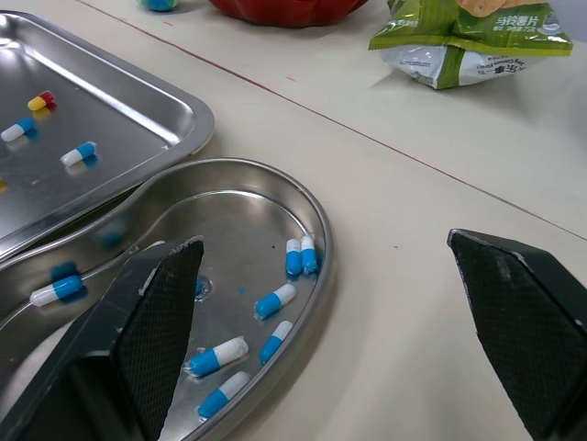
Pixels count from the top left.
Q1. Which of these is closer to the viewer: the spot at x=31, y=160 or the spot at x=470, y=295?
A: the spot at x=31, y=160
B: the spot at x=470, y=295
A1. B

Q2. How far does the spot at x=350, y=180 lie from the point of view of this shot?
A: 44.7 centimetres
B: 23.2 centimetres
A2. B

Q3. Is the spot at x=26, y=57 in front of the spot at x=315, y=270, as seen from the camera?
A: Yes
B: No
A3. B

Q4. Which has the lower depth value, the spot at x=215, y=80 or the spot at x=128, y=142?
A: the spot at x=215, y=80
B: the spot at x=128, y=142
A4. B

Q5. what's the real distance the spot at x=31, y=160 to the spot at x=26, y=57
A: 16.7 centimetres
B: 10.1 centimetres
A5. A

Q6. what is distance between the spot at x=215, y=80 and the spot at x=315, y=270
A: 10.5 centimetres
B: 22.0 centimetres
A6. B

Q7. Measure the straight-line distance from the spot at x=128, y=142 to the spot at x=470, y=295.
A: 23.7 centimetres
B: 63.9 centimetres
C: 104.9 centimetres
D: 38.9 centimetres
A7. A

